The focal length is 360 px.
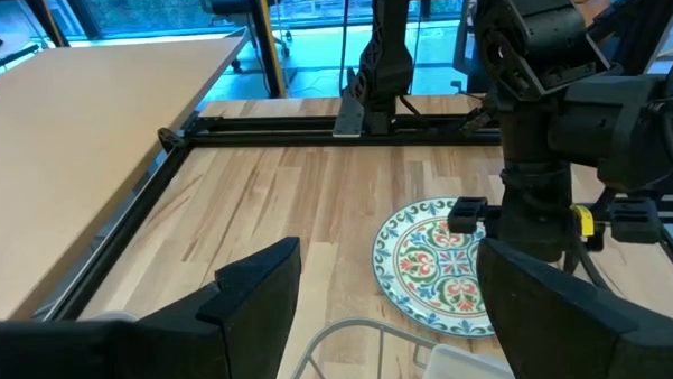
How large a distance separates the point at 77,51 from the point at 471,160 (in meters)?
1.347

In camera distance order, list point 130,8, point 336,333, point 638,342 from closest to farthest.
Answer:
point 638,342 < point 336,333 < point 130,8

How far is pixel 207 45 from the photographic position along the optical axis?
3.818 feet

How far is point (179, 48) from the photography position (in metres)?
1.164

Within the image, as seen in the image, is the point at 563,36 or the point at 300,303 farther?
the point at 300,303

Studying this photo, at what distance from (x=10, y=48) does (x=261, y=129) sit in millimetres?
1623

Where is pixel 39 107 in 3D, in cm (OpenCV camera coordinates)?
(-76.0, -21.1, 93.8)

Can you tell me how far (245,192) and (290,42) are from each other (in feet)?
8.700

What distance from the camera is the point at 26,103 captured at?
37.90 inches

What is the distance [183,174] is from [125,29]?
286.0 centimetres

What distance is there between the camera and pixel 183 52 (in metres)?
1.137

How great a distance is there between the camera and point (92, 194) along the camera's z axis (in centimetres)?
64.6

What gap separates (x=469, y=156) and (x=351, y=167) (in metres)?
0.202

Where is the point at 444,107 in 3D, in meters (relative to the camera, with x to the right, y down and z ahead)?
(0.218, -0.167, 0.730)

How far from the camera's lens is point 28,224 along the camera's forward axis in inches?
23.71

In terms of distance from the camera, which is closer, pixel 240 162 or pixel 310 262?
pixel 310 262

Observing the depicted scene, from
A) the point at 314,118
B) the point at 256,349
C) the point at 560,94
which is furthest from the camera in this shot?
the point at 314,118

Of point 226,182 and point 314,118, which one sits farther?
point 314,118

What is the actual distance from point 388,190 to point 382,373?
0.920 feet

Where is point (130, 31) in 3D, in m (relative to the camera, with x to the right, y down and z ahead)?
(-1.615, -1.234, 2.862)

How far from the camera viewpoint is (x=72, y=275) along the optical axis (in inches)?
21.06

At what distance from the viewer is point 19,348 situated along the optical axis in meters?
0.036

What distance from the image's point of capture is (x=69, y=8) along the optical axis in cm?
271.7
